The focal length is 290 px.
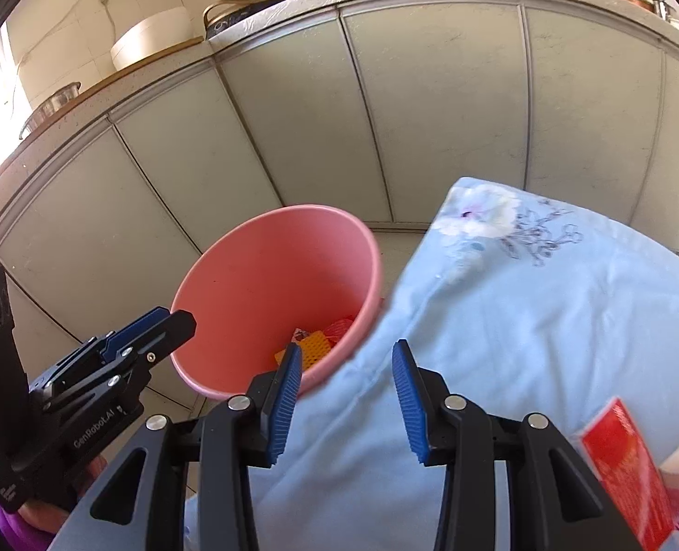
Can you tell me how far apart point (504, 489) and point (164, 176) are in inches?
29.35

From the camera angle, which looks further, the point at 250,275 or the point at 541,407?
the point at 250,275

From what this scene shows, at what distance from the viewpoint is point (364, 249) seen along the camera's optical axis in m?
0.263

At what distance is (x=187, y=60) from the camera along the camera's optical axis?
0.489m

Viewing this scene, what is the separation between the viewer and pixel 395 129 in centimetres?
63.8

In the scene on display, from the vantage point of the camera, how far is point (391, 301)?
0.695 feet

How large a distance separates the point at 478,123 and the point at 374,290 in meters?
0.578

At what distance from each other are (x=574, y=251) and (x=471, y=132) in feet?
1.690

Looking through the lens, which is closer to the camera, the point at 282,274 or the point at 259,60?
the point at 282,274

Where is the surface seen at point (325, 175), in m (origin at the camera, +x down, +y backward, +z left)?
(-0.302, -0.825, 0.043)

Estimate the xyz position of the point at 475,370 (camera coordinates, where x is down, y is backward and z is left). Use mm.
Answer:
(61, -163, -87)

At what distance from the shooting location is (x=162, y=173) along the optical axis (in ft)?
1.758

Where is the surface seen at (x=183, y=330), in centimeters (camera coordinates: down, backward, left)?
(3.2, -14.9, 9.2)

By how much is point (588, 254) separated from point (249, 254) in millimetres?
365

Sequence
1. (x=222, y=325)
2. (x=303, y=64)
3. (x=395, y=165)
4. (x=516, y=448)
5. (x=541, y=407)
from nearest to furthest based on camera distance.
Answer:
(x=516, y=448)
(x=541, y=407)
(x=222, y=325)
(x=303, y=64)
(x=395, y=165)

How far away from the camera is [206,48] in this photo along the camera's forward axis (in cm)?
52.4

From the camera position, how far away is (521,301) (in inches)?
7.10

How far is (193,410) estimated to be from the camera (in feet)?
2.131

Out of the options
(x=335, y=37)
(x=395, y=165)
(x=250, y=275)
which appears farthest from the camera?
(x=395, y=165)

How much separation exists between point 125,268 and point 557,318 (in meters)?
0.688

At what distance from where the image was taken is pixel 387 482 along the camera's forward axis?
13.4cm

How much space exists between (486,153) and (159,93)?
80.4 cm

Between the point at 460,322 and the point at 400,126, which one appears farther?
the point at 400,126
